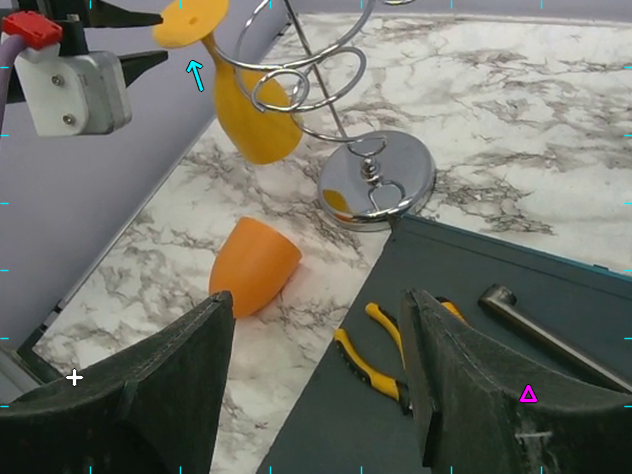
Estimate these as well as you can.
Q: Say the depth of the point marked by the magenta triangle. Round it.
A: Around 0.07 m
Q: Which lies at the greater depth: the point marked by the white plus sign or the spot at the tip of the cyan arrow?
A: The spot at the tip of the cyan arrow
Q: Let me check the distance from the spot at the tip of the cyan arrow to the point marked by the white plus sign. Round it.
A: Around 0.79 m
